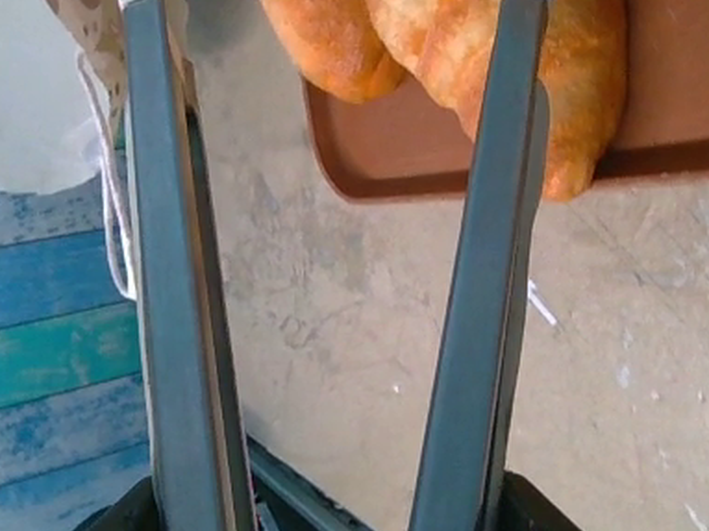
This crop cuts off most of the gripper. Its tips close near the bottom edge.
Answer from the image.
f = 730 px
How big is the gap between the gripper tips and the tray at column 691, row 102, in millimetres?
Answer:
approx 140 millimetres
